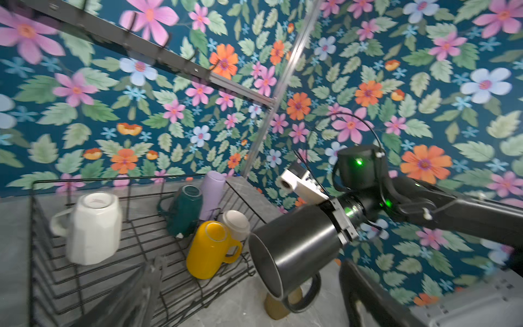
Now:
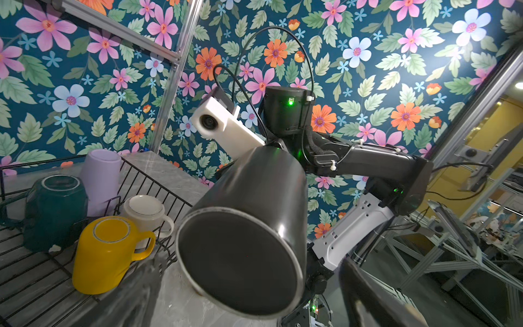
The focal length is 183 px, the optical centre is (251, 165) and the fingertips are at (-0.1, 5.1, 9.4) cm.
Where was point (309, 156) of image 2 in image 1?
[393, 205]
